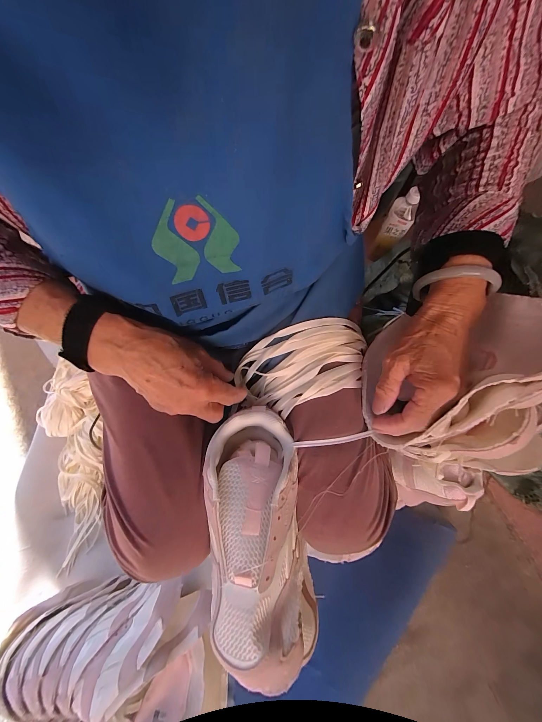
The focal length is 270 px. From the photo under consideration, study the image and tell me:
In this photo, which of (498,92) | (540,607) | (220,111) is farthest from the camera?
(540,607)

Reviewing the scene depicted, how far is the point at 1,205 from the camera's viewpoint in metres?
0.203

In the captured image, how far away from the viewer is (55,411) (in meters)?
0.579

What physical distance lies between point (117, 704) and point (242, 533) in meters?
0.446

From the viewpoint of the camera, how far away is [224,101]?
140 mm

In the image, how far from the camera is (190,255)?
215 mm

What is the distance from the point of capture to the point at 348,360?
11.95 inches

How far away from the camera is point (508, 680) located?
55.2cm

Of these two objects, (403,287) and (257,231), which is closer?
(257,231)

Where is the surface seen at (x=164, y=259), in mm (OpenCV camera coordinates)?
(-84, -80, 211)

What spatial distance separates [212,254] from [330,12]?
141 mm

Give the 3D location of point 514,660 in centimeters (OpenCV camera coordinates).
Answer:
(50.8, 62.5, 55.6)

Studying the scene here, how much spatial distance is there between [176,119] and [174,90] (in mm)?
12

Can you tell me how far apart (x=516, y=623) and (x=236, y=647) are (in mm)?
727

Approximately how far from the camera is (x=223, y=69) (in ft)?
0.424

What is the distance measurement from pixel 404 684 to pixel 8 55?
38.91 inches

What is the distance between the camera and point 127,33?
4.59 inches

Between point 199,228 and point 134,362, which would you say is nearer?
point 199,228

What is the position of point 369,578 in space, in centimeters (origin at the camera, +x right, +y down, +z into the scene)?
(21.0, 46.5, 57.0)

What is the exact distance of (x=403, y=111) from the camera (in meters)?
0.155

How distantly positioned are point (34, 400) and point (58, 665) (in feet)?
1.842

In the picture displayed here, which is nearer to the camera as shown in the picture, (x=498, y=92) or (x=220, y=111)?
(x=220, y=111)

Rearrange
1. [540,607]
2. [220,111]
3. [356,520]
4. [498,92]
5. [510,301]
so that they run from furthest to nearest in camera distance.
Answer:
[540,607]
[356,520]
[510,301]
[498,92]
[220,111]
